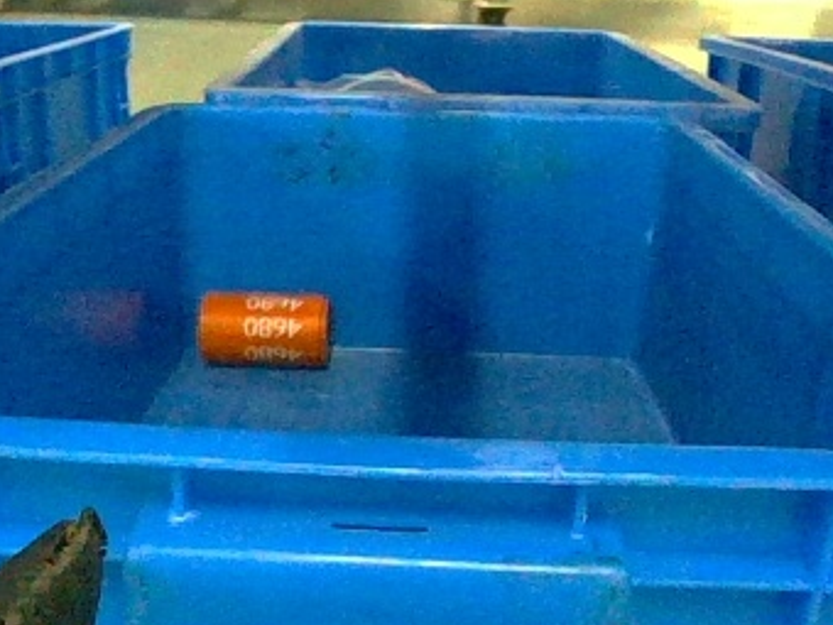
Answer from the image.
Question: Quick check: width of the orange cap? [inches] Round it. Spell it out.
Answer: Two inches.

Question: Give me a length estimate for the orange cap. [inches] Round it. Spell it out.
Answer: Three inches.

